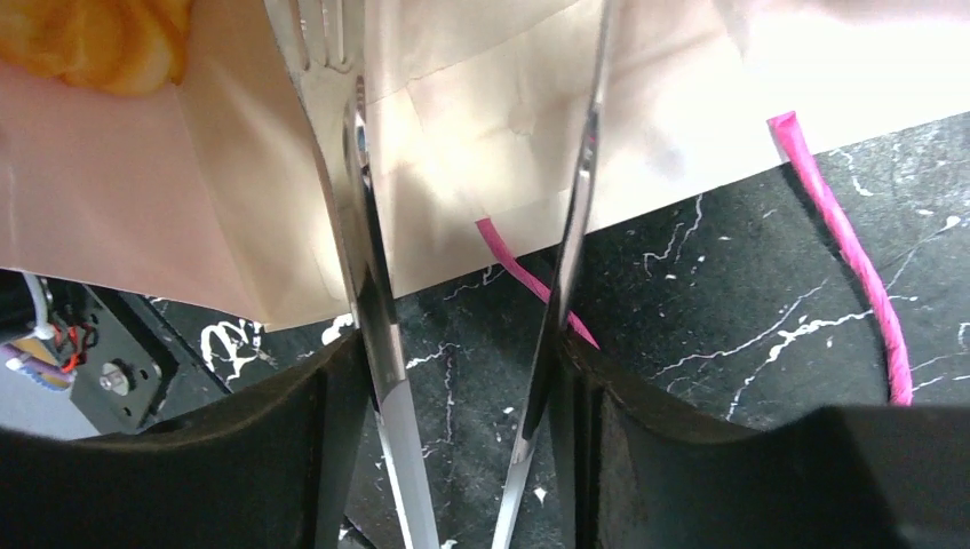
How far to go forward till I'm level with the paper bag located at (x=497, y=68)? 0.05 m.
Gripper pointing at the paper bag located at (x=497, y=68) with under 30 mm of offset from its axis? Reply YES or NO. NO.
